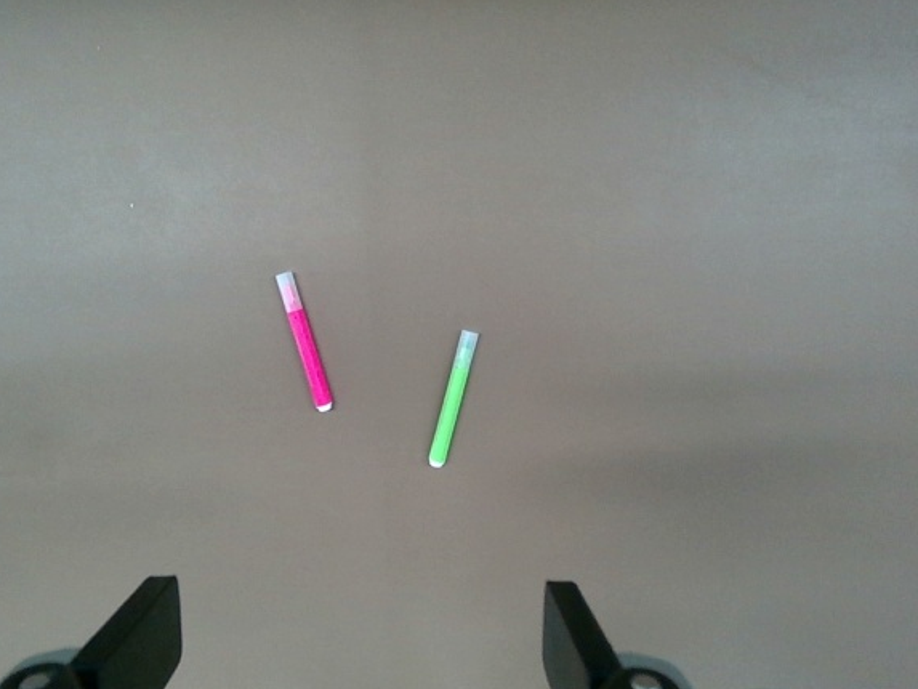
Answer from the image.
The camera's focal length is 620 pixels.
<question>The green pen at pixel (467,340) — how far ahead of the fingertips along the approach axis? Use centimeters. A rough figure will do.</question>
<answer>around 41 cm</answer>
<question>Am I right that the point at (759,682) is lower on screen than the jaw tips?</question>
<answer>yes</answer>
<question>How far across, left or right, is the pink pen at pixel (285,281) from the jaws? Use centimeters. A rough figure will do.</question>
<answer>10 cm left</answer>
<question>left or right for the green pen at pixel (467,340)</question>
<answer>right</answer>
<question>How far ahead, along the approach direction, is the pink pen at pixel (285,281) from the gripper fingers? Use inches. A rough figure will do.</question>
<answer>around 16 in</answer>
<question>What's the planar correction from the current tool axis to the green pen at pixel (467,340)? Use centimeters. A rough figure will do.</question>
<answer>7 cm right, then 4 cm up</answer>
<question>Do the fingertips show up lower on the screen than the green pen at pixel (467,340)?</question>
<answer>yes</answer>
